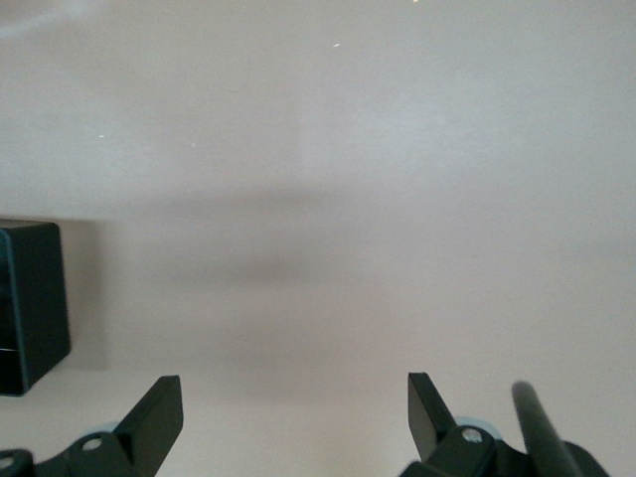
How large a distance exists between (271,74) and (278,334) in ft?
1.246

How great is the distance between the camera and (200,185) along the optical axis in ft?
1.835

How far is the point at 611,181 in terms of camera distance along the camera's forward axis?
51.5 cm

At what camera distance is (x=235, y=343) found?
23.87 inches

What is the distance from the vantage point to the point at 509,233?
539 mm

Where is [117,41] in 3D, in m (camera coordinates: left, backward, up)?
(0.280, -0.526, 0.275)

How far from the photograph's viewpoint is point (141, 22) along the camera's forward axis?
519mm

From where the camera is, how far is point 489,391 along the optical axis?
1.934 ft

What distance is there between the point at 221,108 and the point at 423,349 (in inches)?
18.13

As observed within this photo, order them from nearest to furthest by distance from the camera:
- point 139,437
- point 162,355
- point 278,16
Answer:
1. point 139,437
2. point 278,16
3. point 162,355

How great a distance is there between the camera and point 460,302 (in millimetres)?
565

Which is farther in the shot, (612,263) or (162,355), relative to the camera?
(162,355)

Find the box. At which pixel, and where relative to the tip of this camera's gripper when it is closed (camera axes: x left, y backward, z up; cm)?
(30, 298), offset (38.9, -36.1, -2.1)

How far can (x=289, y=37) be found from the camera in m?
0.509

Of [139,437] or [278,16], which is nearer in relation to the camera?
[139,437]

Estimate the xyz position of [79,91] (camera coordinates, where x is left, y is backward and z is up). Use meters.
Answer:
(0.344, -0.545, 0.212)

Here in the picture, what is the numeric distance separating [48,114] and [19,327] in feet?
0.994

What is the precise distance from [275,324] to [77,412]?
0.394 metres
